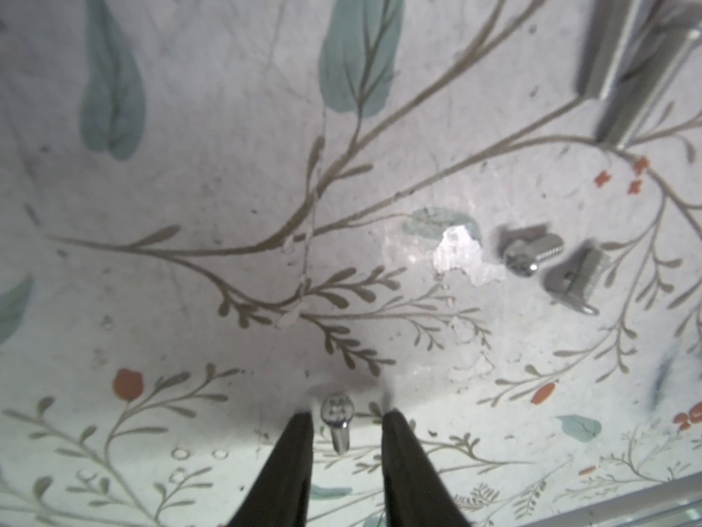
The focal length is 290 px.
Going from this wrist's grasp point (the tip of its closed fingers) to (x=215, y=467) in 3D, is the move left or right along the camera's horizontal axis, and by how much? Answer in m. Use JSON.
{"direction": "left", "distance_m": 0.046}

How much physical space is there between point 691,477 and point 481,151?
0.732ft

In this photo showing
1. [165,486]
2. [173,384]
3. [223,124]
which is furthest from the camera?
[165,486]

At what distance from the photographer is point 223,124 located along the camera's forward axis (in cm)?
5.6

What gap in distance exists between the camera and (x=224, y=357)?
3.14 inches

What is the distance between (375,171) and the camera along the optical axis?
0.210ft

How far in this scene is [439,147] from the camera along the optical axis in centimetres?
6.4

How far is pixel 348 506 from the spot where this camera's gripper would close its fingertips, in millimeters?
48

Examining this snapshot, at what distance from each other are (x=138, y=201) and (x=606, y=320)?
0.432ft

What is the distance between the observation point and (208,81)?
0.173ft

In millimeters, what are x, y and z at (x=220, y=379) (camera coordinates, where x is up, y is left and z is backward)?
(-30, 36, -83)

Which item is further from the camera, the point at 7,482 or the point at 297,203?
the point at 7,482

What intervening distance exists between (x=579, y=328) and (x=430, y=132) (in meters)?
0.078

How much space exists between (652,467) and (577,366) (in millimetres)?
106

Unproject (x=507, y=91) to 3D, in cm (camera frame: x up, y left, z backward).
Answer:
(3.3, -3.2, -6.0)

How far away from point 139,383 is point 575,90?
124 millimetres

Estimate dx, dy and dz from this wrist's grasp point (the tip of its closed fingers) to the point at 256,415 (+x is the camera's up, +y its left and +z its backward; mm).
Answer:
(7, 29, 6)

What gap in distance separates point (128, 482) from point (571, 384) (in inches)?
6.12

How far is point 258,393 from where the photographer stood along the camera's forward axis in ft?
0.282

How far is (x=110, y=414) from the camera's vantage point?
85mm

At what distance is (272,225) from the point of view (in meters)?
0.066

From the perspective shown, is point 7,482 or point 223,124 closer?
point 223,124

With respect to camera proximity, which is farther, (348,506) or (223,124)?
(348,506)

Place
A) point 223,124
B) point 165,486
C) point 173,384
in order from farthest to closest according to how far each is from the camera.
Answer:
1. point 165,486
2. point 173,384
3. point 223,124

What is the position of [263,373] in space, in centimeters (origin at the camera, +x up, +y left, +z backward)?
(-2.9, 2.5, -8.3)

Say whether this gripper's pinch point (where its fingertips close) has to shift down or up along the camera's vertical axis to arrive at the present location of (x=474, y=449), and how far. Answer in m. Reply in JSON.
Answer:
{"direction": "down", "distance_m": 0.019}

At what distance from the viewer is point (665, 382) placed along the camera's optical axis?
11.3 centimetres
